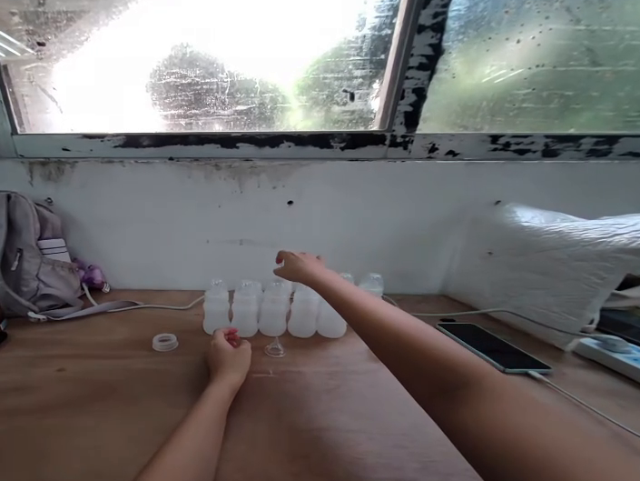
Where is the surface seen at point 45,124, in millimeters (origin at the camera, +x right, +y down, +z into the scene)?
(-2201, -1321, 1967)

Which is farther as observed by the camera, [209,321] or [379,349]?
[209,321]

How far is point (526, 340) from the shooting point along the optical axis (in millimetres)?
668

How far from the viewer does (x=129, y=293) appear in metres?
0.599

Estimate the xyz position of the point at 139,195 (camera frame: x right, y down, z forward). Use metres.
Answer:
(-0.398, -0.143, 0.585)

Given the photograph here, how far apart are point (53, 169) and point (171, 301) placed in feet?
1.566

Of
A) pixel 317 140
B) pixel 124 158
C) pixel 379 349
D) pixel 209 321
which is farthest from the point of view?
pixel 317 140

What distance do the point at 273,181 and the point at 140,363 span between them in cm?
54.9

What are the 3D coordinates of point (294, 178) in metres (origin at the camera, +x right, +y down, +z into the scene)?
(-0.060, -0.180, 0.680)

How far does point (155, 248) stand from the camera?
0.636 m

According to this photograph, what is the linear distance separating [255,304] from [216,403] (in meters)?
0.231

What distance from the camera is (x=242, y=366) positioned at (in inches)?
13.57

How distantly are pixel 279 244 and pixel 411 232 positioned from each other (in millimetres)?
311

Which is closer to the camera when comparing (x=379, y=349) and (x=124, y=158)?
(x=379, y=349)

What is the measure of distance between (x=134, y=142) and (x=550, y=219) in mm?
862

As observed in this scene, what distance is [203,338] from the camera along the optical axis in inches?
18.09

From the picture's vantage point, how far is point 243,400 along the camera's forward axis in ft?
1.089

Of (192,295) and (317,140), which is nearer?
(192,295)

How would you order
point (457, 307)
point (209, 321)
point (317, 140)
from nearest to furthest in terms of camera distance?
point (209, 321), point (317, 140), point (457, 307)

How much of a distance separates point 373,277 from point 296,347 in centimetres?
22.2

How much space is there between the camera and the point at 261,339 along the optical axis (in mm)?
493

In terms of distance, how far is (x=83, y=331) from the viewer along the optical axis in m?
0.406

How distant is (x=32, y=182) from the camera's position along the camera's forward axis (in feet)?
1.680
